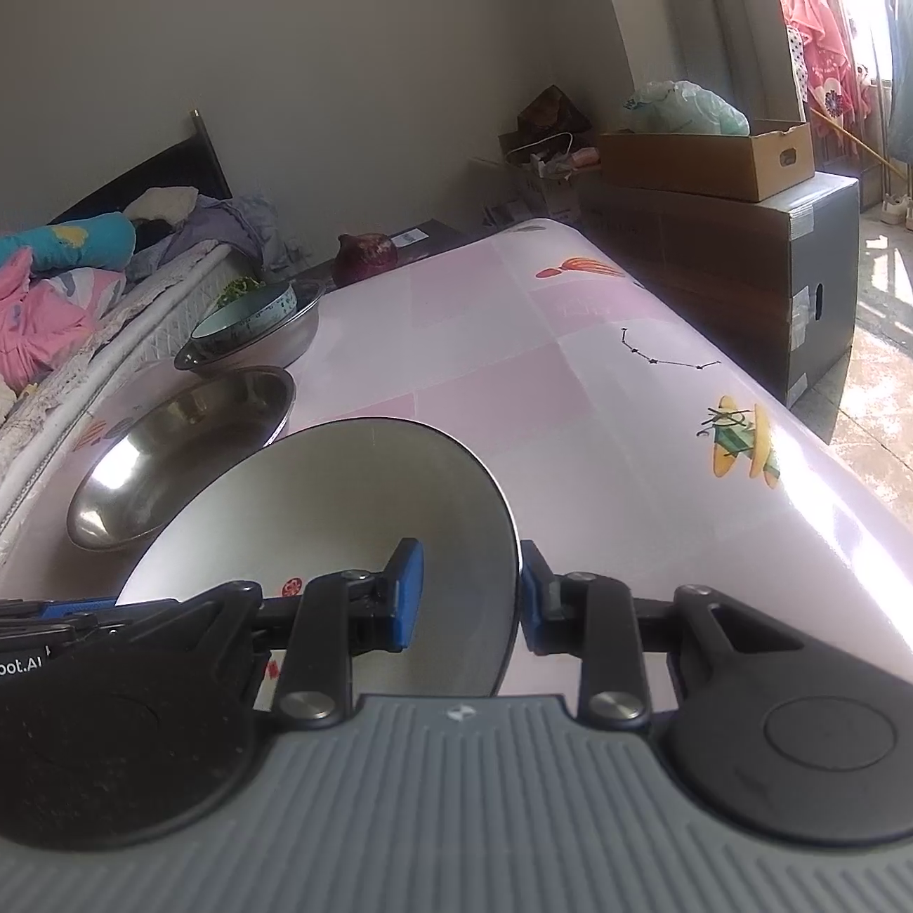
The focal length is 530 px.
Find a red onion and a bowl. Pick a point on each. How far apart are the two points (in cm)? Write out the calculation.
Red onion: at (366, 255), depth ≈ 71.8 cm
Bowl: at (331, 498), depth ≈ 20.1 cm
Difference across the image ≈ 28.8 cm
Depth difference = 71.8 − 20.1 = 51.7 cm
Distance = √(difference across the image² + depth difference²) = √(28.8² + 51.7²) = 59.2 cm
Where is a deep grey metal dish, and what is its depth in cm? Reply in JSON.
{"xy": [182, 445], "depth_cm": 39.6}
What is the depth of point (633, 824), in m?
0.037
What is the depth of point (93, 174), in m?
1.574
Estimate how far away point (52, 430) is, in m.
0.602
